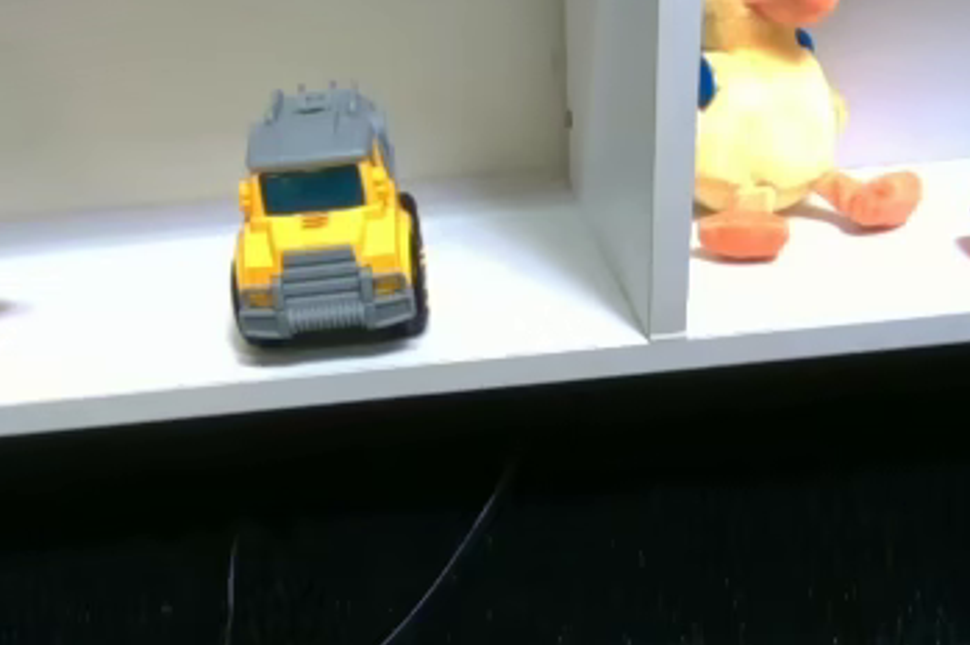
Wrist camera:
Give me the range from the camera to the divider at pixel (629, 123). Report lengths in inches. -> 11.9
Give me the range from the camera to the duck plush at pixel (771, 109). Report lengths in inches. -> 13.6
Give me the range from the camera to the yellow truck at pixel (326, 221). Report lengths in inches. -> 11.1
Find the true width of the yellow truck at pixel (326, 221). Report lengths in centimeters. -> 5.6
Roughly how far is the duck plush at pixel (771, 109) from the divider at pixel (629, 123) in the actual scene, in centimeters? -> 7.7
